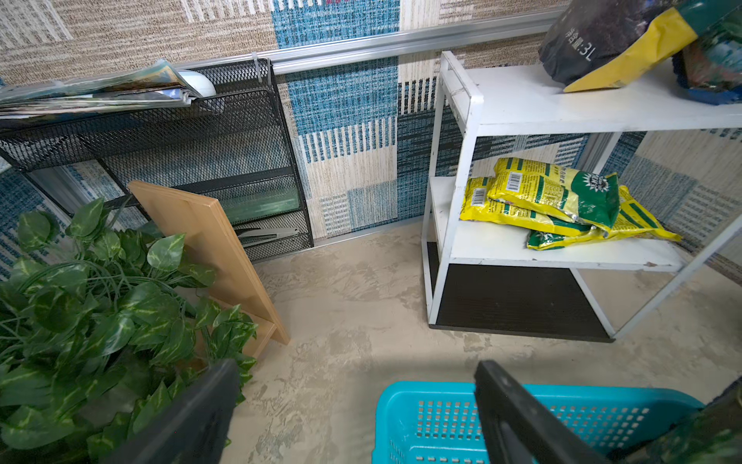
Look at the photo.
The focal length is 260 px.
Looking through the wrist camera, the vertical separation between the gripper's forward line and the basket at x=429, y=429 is 288 millimetres down.
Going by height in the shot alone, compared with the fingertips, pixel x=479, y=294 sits higher.
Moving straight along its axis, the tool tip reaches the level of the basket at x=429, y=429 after 127 millimetres.
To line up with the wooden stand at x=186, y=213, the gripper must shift left.
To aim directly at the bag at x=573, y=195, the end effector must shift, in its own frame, down.
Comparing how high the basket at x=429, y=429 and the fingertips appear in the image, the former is lower.
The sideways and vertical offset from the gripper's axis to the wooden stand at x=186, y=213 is 204 millimetres left and 40 millimetres down.
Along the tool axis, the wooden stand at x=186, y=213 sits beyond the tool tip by 220 millimetres.
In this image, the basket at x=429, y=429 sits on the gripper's right.
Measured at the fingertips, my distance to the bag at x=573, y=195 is 370 millimetres.
